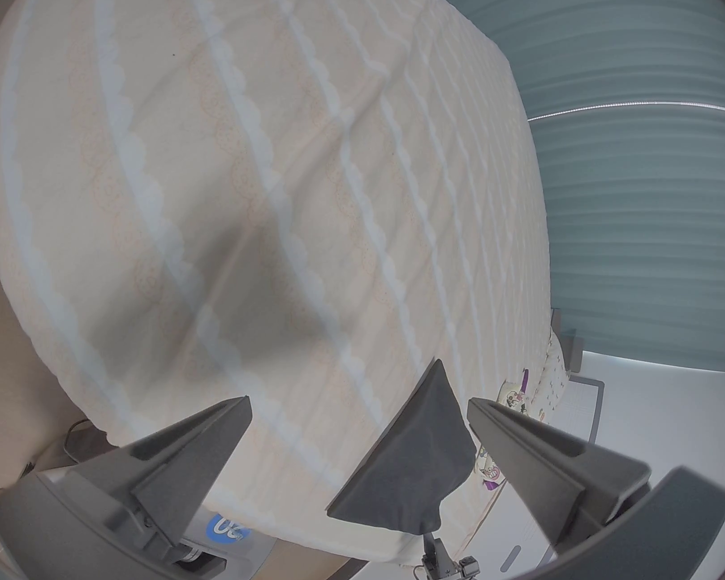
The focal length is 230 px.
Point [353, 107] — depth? roughly 16.9 centimeters
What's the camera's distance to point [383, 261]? roughly 20.8 centimeters
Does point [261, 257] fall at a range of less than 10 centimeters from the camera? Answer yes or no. no
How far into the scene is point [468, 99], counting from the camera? roughly 32.5 centimeters
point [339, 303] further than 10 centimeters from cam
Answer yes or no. yes
